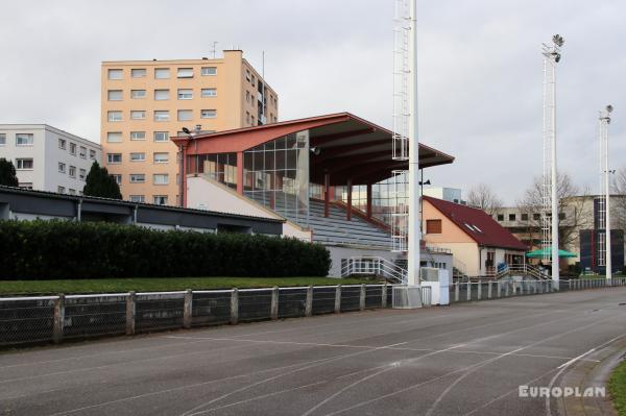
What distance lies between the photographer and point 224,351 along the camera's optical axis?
44.7 feet

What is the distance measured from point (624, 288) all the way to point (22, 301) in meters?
57.0

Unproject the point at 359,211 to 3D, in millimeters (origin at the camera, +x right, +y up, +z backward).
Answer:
(4293, -289, -62875)

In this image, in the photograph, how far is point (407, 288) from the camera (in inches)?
1133

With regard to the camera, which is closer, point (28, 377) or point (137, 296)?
point (28, 377)

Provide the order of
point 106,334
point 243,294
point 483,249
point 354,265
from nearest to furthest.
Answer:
point 106,334, point 243,294, point 354,265, point 483,249

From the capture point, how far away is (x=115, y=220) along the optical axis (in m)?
31.0

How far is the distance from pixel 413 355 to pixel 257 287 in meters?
12.1

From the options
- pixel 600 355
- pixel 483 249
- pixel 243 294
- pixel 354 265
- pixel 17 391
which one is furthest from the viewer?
pixel 483 249

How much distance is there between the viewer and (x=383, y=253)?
48.4 metres

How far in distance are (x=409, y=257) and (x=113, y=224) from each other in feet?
41.6

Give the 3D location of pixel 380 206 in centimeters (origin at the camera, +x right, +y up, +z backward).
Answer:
(619, 10, -6256)

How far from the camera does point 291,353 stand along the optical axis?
13227mm

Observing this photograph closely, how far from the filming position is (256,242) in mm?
32281

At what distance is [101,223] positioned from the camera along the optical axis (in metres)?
24.3

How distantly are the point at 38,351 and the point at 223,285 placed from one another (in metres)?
10.4

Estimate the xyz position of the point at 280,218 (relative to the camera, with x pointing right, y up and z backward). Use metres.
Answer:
(-2.14, -0.68, -44.19)

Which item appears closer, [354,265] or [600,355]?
[600,355]

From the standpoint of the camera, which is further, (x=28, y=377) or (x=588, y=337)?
(x=588, y=337)

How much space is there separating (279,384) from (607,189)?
62.0 meters

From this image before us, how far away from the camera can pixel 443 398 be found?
880cm

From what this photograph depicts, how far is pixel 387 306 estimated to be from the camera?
28734 millimetres

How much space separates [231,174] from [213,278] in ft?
71.2
